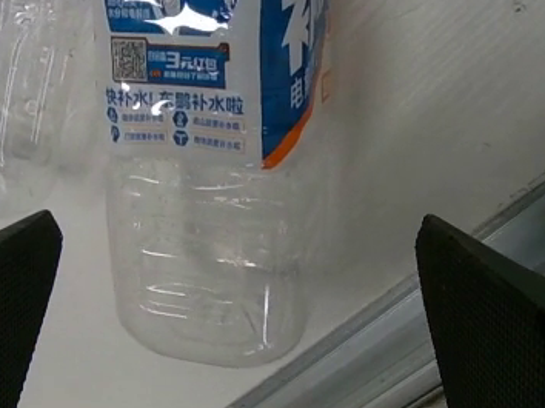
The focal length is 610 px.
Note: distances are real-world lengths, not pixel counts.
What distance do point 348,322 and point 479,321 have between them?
0.136 meters

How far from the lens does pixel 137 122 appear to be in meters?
0.164

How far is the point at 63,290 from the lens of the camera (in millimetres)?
274

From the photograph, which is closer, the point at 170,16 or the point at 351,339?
the point at 170,16

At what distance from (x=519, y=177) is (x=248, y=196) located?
9.6cm

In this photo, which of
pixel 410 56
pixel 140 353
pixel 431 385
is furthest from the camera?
pixel 140 353

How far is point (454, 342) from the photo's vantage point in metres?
0.126

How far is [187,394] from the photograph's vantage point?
0.915 ft

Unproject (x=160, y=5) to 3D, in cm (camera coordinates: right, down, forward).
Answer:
(-2.8, -5.1, 15.0)

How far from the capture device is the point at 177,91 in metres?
0.158

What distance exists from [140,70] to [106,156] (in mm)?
92

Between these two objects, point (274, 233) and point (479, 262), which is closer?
point (479, 262)

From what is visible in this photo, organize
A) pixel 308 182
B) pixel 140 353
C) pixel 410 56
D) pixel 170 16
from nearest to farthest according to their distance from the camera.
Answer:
pixel 170 16
pixel 410 56
pixel 308 182
pixel 140 353

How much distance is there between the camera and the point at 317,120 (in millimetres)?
216

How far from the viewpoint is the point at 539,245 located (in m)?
0.214

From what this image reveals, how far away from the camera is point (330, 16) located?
19.9cm

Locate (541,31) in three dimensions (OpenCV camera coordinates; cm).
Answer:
(8.5, -5.5, 18.8)

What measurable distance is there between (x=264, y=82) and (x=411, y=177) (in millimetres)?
84

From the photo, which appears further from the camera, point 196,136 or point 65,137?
point 65,137

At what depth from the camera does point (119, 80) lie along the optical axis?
161 mm

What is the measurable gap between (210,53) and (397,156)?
89 millimetres

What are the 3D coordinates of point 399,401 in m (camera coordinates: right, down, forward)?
(0.052, 0.080, 0.252)
